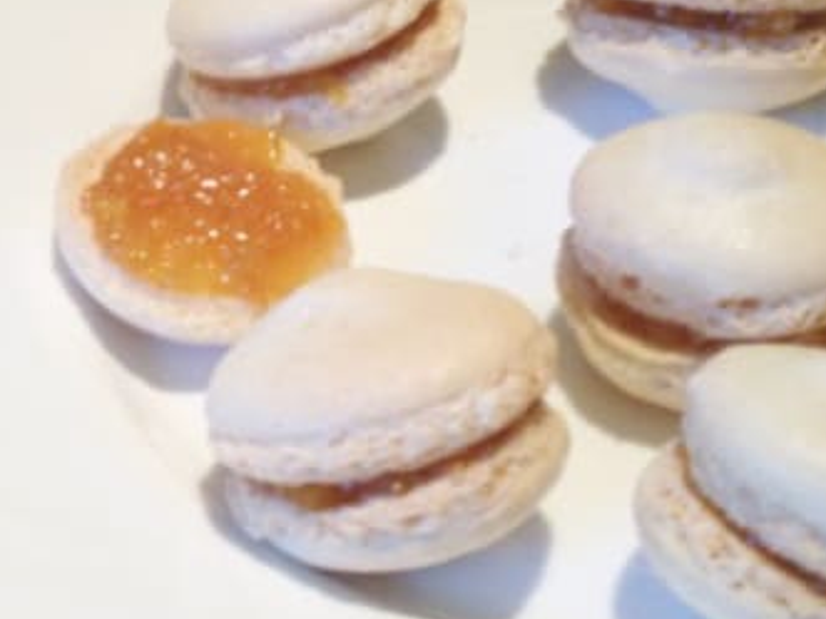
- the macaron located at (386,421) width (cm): 4
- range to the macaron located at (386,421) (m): 0.32
